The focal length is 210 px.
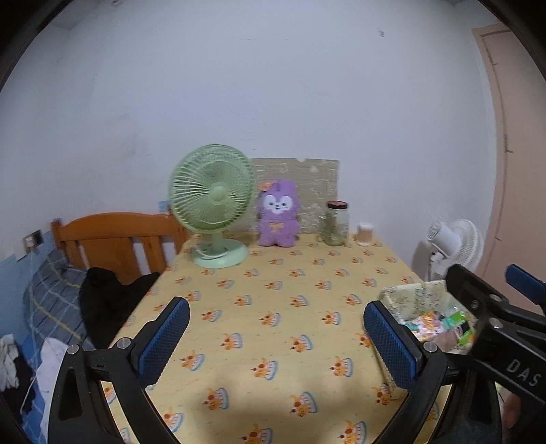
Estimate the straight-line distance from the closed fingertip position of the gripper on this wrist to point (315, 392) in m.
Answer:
0.212

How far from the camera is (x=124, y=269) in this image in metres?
0.798

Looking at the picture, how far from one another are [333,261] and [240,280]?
0.268m

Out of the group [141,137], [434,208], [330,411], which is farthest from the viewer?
[434,208]

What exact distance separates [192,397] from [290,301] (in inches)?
10.80

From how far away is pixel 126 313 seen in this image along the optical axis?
63.3 centimetres

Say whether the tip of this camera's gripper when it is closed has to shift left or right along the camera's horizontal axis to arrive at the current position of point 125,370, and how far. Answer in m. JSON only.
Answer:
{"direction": "left", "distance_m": 0.052}

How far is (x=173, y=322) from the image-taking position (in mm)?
88

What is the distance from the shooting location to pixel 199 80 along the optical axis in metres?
0.559

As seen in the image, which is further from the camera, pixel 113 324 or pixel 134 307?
pixel 134 307

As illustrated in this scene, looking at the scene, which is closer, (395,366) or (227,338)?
(395,366)

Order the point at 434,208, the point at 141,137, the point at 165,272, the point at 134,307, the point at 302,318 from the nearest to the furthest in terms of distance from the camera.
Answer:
the point at 302,318 < the point at 165,272 < the point at 141,137 < the point at 134,307 < the point at 434,208

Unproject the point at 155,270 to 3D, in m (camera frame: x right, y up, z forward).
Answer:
(-0.526, -0.136, 0.806)

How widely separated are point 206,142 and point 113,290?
0.680m

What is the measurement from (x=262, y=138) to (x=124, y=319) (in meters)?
0.839

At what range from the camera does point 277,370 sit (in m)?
0.271

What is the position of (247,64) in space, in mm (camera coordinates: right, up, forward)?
(-97, 615, 547)

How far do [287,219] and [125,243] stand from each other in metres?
0.704

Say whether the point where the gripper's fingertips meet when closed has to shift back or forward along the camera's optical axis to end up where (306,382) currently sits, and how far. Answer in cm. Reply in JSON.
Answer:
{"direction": "forward", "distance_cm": 11.8}

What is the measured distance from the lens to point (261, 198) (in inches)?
27.32

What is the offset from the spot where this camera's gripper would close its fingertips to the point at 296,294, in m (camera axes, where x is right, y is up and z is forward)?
(0.047, -0.087, 0.321)

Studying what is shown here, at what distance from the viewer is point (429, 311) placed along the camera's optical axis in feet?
0.993

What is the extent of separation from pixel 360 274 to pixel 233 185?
391 millimetres

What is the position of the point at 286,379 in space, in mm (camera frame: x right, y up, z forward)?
(16, -203, 256)

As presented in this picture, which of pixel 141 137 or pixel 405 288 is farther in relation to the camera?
pixel 141 137

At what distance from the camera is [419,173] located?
712 millimetres

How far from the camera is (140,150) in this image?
63.9cm
